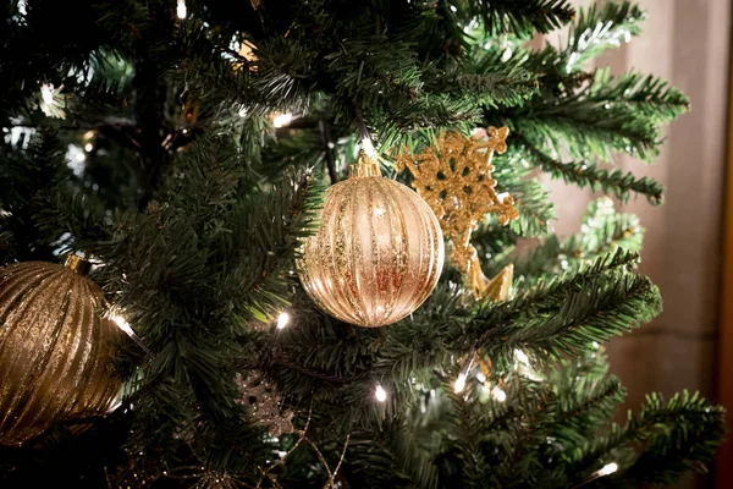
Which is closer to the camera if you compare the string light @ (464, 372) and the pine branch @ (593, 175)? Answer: string light
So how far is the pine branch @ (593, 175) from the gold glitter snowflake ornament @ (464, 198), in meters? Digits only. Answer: 0.10
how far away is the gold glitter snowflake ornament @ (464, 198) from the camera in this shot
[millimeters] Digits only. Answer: 555
